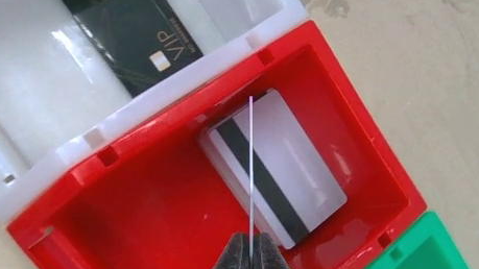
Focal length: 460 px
(1) A gripper sweeps horizontally across the image from the right edge to the left edge. Which does it pass first, the grey card at pixel <288, 172> or the black card at pixel <126, 16>?
Solution: the grey card
(2) If the robot must leave behind whichever item appears nearer the top of the photo, which of the grey card at pixel <288, 172> or the black card at pixel <126, 16> does it take?
Solution: the grey card
(3) If this picture were rotated 90 degrees counterclockwise, which of the black card at pixel <126, 16> or the grey card at pixel <288, 172> would be further left?
Solution: the black card
(4) Counting the grey card at pixel <288, 172> and the black card at pixel <126, 16>, how many lie further left in the image than the black card at pixel <126, 16>: none or one?
Solution: none
